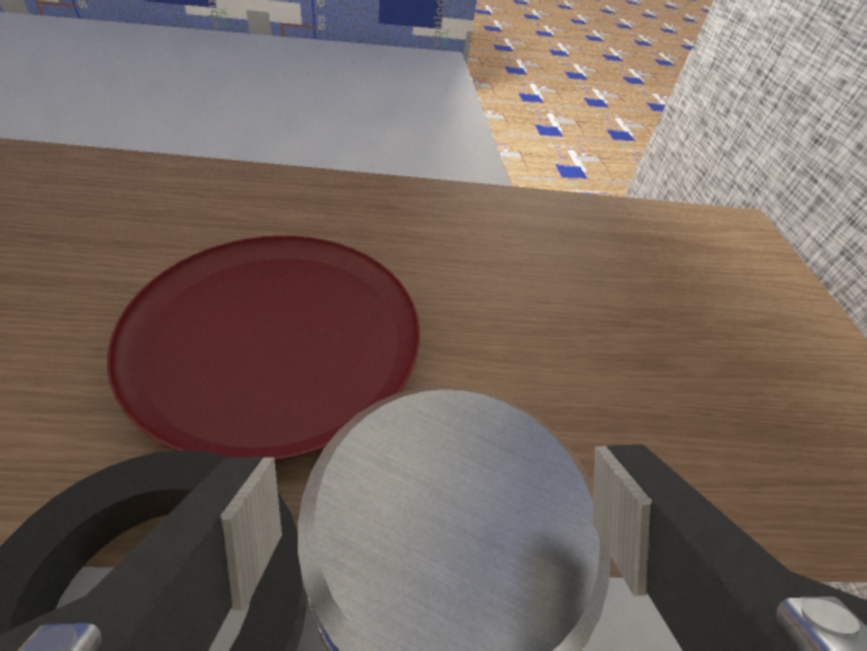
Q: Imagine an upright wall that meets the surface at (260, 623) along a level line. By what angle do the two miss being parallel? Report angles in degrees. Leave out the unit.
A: 90
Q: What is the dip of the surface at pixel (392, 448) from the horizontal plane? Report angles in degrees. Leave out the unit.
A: 0
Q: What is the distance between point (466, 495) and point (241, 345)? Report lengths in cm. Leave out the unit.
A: 19.6
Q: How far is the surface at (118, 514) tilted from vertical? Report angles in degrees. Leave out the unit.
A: 0
